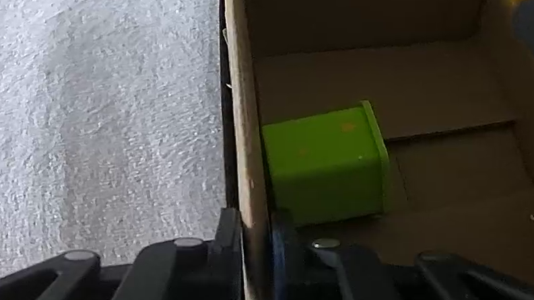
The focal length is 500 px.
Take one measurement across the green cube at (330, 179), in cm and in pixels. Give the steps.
True span ≈ 4.6 cm
Edge pixels: (318, 115), (339, 219)
Span in pixels = √((339 − 318)² + (219 − 115)²) = 106 px
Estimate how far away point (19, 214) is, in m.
0.252
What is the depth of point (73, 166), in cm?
27.0
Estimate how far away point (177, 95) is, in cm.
29.6
